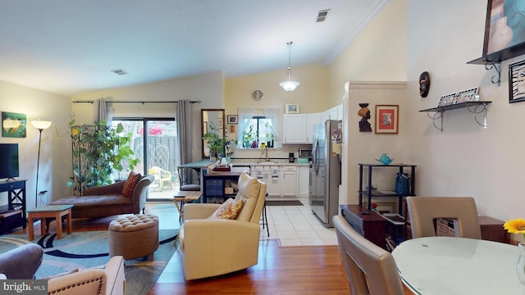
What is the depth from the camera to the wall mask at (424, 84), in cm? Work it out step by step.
Opposite edges: (424, 71), (424, 97)
Actual size across the line of sight ~ 31.1 cm
Size in pixels = 97 - 71 = 26 px
Focal length ~ 250 px
Depth = focal length * actual size / size in pixels = 250 * 31.1 / 26 = 299.0 cm
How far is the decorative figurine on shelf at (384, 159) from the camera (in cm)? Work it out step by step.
Opposite edges: (381, 155), (390, 163)
Actual size across the line of sight ~ 16.2 cm
Size in pixels = sqrt((390 - 381)**2 + (163 - 155)**2) = 12 px
Depth = focal length * actual size / size in pixels = 250 * 16.2 / 12 = 337.5 cm
